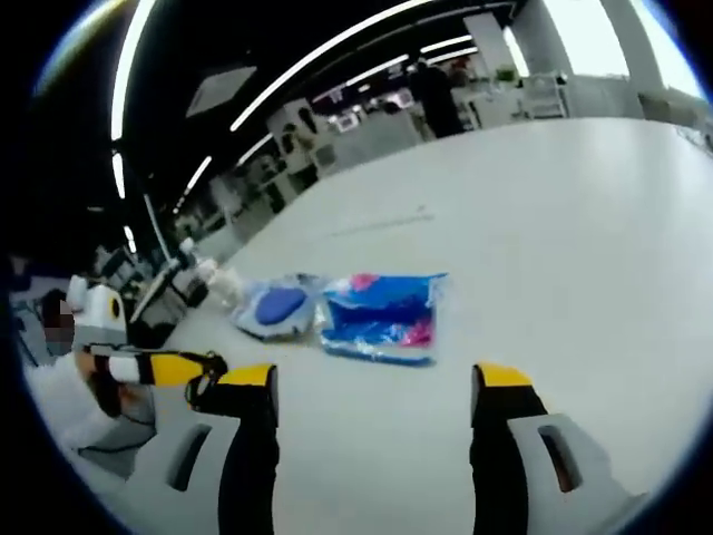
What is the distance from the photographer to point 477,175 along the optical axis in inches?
16.36

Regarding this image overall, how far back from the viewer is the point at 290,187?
161.85 inches

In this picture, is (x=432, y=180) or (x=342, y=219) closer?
(x=432, y=180)

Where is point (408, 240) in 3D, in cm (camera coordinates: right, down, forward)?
(5.8, -3.1, 34.7)

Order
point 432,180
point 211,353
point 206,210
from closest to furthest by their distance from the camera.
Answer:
point 211,353 → point 432,180 → point 206,210

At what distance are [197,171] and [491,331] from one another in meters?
5.216

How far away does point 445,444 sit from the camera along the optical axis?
0.122 metres

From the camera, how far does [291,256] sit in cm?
50.3

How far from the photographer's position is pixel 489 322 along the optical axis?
0.604 feet

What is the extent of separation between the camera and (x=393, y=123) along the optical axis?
938 millimetres

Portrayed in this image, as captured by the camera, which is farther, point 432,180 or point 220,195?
point 220,195

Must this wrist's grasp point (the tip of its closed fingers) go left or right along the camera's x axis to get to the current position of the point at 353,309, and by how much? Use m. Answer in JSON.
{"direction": "left", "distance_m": 0.028}

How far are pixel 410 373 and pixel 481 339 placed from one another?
6.7 centimetres

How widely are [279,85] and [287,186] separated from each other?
1.974 metres

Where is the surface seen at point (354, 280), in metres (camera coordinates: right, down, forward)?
(-0.019, 0.024, 0.300)

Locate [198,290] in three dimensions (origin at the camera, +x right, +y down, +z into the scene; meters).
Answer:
(-0.547, 0.094, 0.609)

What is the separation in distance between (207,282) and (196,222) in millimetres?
4777

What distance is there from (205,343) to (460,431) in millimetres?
481

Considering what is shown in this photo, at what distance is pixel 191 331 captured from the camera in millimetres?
466

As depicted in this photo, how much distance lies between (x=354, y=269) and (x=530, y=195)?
0.971 ft

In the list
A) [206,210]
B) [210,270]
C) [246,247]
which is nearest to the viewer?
[210,270]

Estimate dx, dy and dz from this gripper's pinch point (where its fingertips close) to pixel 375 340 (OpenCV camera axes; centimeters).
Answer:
(-0.5, 2.2, 9.5)

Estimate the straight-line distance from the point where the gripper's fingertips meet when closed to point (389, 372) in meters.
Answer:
0.079

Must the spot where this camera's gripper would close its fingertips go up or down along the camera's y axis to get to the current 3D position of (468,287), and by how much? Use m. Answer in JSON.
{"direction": "up", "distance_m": 0.029}

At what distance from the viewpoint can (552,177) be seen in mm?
297

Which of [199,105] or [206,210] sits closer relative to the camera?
[199,105]

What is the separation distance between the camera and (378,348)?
8.50 inches
